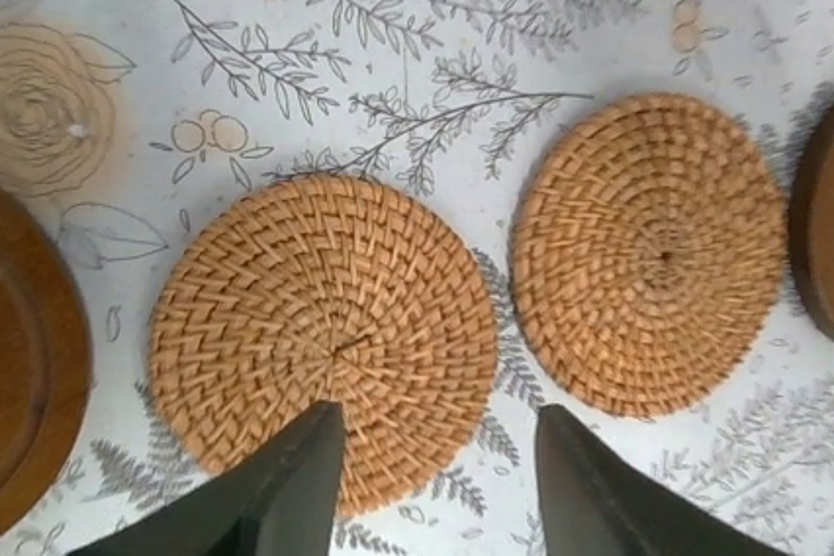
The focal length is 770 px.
how far till the fingertips are even with the woven coaster @ (325, 290)
Report lengths in millimetres.
Answer: 61 millimeters
I need to line up with the woven coaster @ (325, 290). How far sideways? Report lengths in millimetres.
Answer: 32 millimeters left
